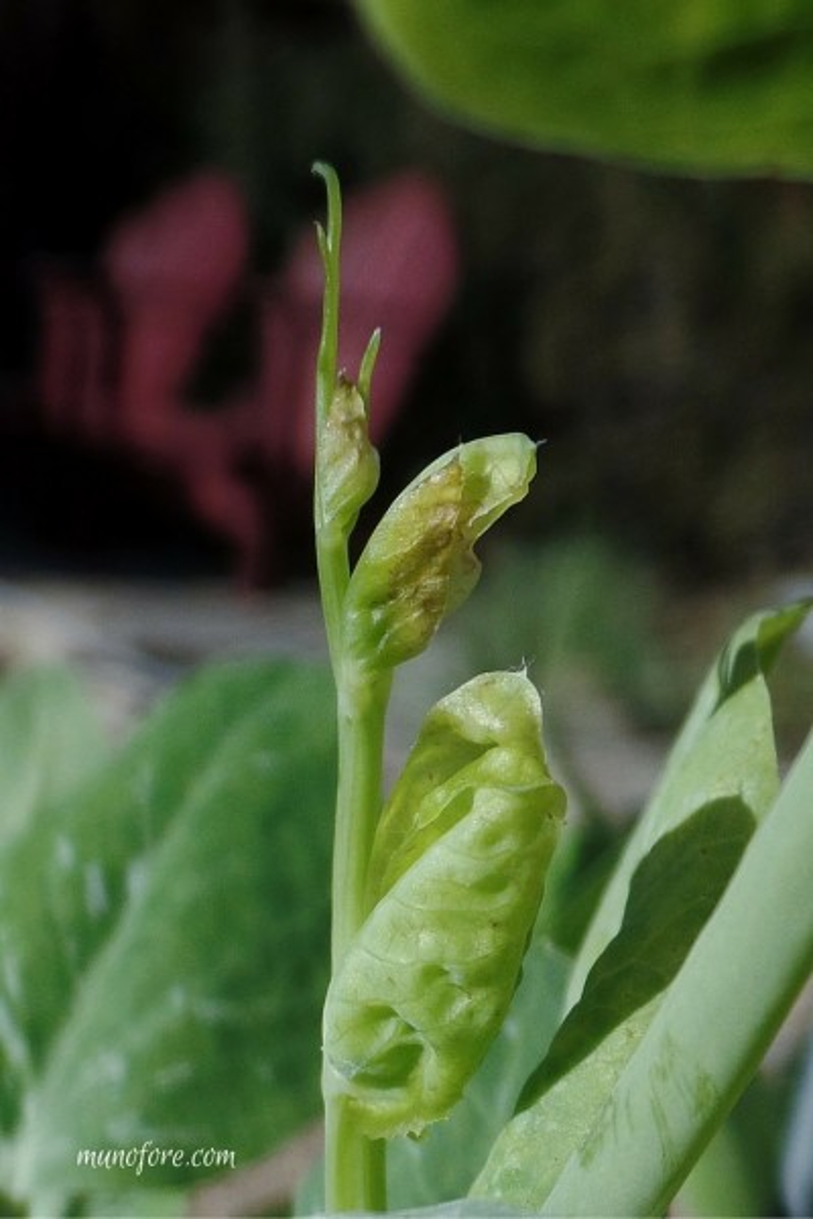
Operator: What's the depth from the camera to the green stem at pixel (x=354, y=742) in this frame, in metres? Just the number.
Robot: 0.141
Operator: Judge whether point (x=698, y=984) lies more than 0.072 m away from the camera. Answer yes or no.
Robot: yes
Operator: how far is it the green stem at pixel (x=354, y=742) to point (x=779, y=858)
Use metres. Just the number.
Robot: 0.025
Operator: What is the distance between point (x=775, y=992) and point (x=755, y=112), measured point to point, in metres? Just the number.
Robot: 0.058
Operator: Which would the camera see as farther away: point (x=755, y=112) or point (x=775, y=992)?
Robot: point (x=755, y=112)
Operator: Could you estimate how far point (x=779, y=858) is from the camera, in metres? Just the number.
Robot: 0.129
